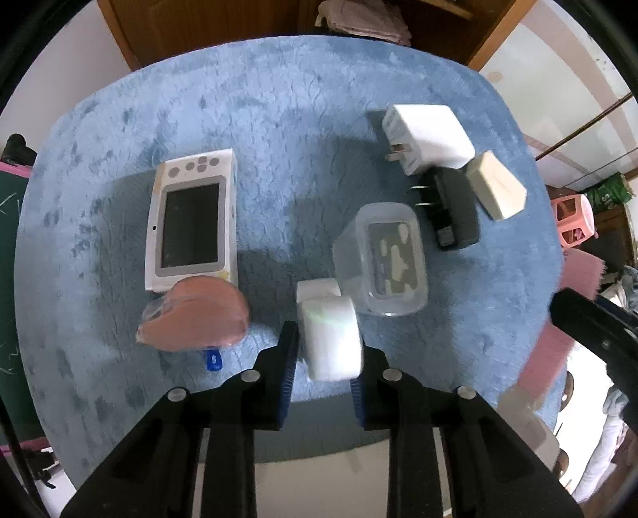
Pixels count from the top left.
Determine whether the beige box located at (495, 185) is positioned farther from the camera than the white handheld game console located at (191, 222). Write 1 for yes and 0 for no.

1

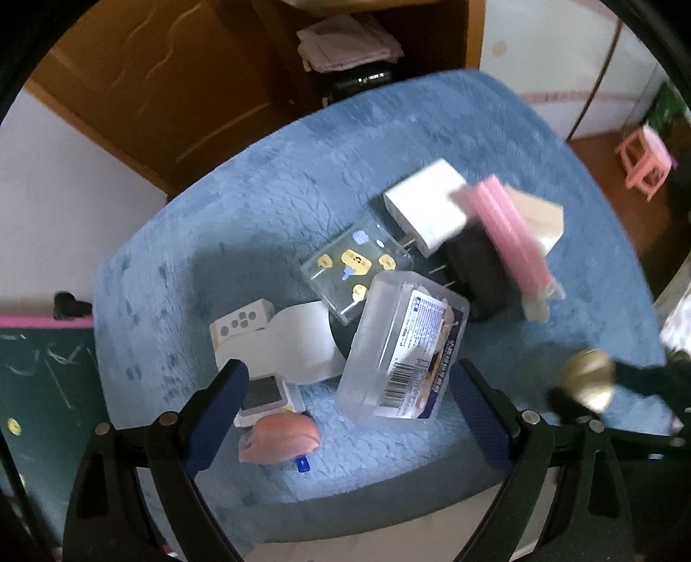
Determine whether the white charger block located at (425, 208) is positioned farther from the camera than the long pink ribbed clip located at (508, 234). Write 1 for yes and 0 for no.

1

